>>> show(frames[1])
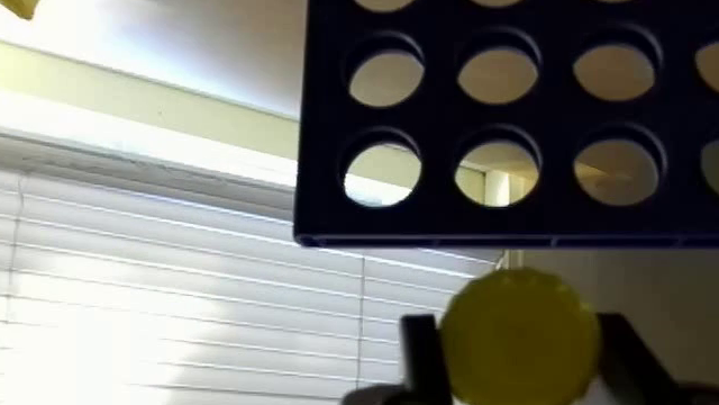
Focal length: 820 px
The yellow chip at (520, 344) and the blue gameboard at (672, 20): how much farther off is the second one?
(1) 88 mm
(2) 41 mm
1
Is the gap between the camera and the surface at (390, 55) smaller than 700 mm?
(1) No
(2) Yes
2
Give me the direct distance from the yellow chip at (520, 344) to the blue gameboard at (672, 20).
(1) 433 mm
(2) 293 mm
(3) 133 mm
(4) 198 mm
3
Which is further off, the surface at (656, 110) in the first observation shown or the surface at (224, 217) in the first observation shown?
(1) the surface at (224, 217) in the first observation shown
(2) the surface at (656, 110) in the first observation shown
1
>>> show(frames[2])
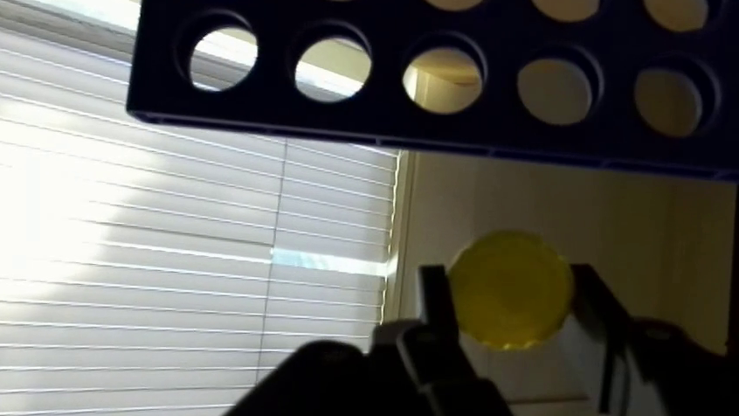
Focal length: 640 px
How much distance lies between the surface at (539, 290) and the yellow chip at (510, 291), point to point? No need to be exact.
7 mm.
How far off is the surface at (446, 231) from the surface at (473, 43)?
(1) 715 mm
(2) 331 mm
1
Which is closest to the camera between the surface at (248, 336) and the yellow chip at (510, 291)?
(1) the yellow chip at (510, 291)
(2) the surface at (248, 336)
1
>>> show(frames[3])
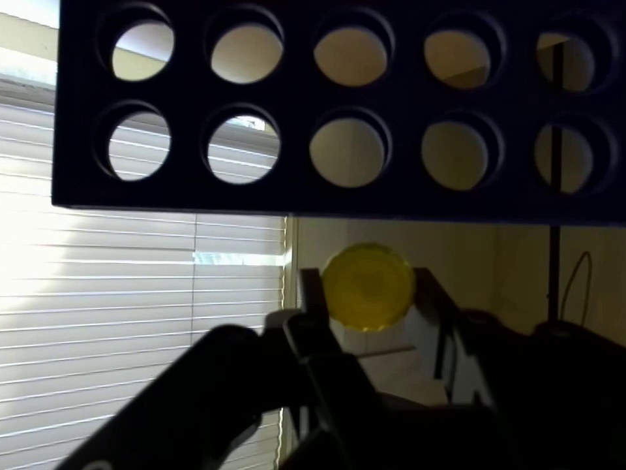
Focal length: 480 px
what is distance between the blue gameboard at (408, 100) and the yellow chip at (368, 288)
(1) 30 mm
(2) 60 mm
2
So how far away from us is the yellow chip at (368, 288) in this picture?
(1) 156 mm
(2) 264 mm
1
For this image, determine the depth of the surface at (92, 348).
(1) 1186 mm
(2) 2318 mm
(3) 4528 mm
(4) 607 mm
4
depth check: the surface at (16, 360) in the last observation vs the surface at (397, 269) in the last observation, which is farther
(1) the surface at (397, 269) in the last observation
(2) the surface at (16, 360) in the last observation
2
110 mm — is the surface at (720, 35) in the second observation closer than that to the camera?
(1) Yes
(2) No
2
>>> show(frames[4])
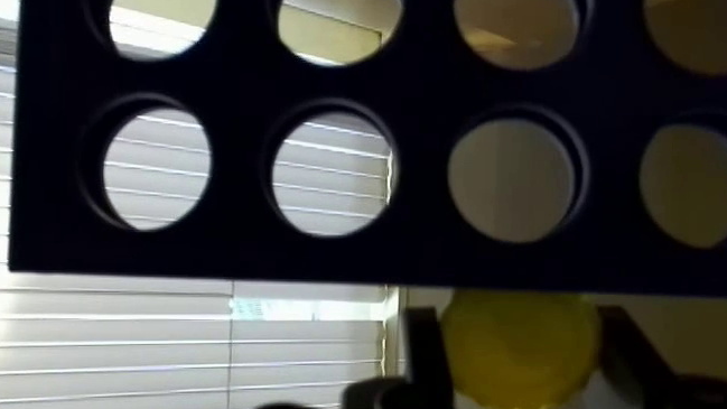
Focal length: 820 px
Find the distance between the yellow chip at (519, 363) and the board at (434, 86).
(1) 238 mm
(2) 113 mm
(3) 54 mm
3
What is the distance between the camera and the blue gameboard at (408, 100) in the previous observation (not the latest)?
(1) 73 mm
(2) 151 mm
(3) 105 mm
2
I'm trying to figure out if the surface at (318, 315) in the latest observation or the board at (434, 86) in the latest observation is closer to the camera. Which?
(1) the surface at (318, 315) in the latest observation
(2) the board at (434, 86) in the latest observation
2
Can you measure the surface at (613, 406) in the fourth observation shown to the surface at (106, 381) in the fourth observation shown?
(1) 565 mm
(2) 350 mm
1
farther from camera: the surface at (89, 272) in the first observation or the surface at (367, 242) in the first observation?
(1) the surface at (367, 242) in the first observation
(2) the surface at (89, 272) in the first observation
2
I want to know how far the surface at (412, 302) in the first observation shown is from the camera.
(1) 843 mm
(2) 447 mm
1
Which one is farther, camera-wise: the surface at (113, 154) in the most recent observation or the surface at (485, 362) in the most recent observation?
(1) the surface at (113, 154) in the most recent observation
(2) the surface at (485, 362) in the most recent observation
1
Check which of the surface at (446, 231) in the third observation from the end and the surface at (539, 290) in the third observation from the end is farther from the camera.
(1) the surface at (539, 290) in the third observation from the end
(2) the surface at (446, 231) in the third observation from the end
2
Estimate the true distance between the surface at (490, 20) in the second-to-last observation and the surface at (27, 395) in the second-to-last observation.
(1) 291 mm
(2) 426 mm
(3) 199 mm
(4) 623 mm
4
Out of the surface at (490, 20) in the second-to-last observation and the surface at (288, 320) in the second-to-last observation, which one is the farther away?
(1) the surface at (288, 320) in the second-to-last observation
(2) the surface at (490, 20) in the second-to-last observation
2
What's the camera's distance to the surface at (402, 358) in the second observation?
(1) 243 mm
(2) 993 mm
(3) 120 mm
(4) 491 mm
3
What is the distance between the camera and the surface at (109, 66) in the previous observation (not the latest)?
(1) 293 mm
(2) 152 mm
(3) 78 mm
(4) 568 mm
2
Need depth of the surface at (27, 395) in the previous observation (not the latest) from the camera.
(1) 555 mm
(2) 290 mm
1
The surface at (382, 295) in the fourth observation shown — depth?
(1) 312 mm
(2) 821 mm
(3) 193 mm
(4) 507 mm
2
